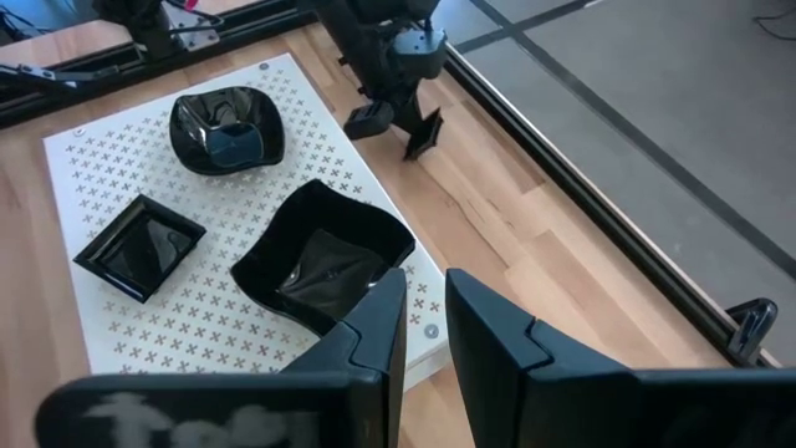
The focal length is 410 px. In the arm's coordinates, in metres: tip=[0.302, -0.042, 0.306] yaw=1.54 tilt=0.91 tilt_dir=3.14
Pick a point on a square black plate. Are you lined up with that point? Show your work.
Square black plate: pixel (139, 248)
Spot straight below the gripper: (420, 416)
Offset right in the image ≈ -0.197 m
Offset up in the image ≈ 0.090 m
Image right, in the arm's axes = (cos(yaw), sin(yaw)) = (cos(1.54), sin(1.54)) = (0.031, 1.000)
Image up, in the arm's axes = (-sin(yaw), cos(yaw)) = (-1.000, 0.031)
Move = offset right · image right + offset up · image up = -0.197 · (0.031, 1.000) + 0.090 · (-1.000, 0.031) = (-0.096, -0.194) m
New position = tip + move = (0.302, -0.042) + (-0.096, -0.194) = (0.206, -0.236) m
Length of the move = √((-0.096)² + (-0.194)²) = 0.216 m
Lined up (within 0.02 m)? 0.216 ≥ 0.02, so no
